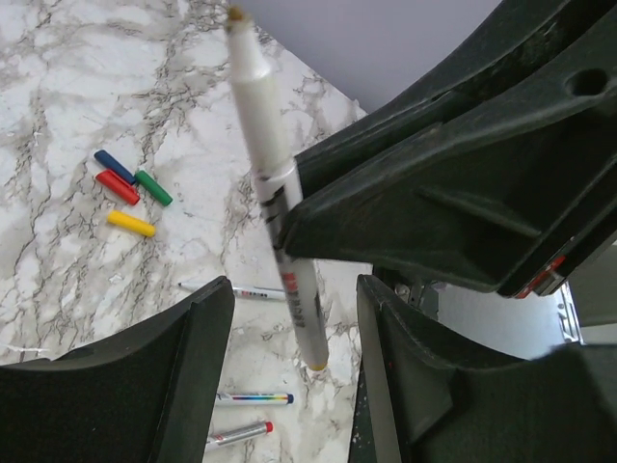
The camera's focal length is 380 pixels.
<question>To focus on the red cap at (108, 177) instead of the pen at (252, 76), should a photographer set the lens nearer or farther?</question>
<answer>farther</answer>
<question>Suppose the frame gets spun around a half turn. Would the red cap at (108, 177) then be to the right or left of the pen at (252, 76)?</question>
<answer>right</answer>
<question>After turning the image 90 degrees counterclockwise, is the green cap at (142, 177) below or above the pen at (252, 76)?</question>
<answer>below</answer>
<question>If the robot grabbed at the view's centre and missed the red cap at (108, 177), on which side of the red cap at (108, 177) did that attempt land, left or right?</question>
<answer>right</answer>
